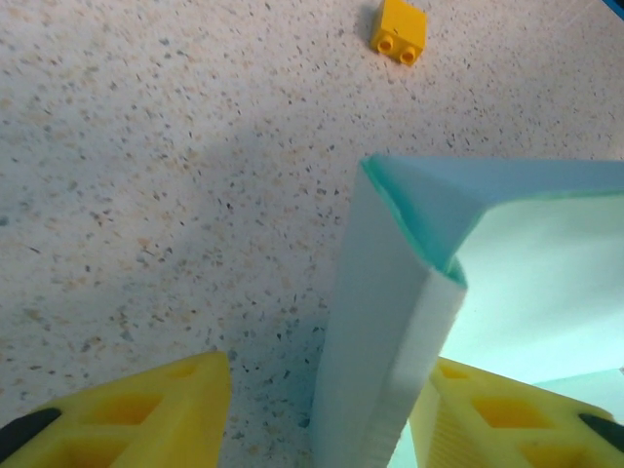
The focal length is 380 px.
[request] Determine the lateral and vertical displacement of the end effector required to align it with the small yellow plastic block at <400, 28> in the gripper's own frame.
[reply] 5.0 centimeters to the right, 8.0 centimeters up
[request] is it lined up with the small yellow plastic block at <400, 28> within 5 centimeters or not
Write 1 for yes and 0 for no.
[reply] 0
